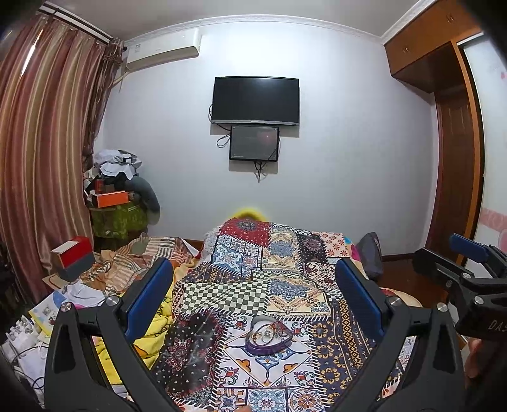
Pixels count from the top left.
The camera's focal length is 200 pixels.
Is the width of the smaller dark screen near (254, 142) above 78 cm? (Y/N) N
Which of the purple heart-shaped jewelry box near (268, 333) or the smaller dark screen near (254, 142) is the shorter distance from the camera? purple heart-shaped jewelry box
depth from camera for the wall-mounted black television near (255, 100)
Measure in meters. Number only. 1.45
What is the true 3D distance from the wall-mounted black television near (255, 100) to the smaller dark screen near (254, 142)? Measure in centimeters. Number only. 36
